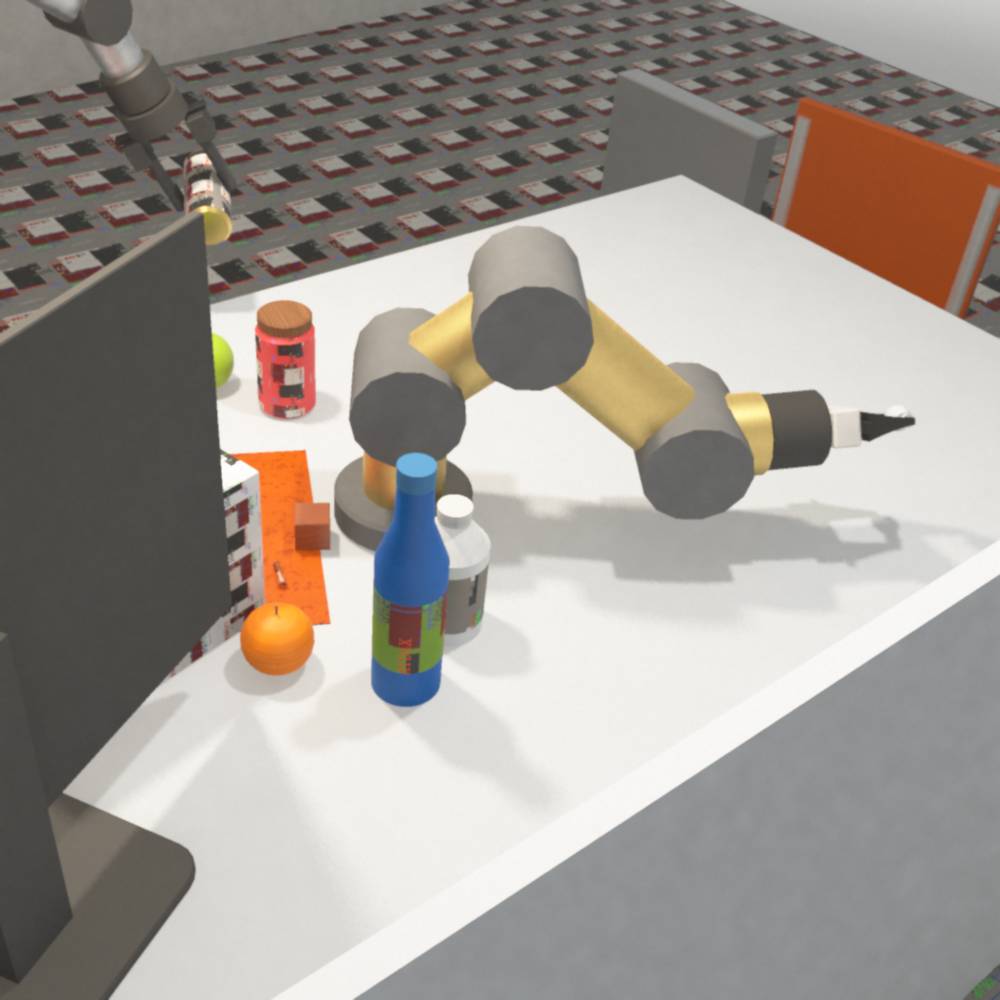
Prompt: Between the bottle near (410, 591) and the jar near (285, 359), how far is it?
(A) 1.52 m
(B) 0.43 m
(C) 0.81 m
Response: (B) 0.43 m

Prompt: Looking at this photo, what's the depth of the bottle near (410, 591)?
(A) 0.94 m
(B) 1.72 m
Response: (A) 0.94 m

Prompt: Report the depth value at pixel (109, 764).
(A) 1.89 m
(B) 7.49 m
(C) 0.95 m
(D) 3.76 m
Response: (C) 0.95 m

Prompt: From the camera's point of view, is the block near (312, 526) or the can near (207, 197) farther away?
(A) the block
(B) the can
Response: (B) the can

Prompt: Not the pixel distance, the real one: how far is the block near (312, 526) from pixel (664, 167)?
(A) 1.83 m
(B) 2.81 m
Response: (A) 1.83 m

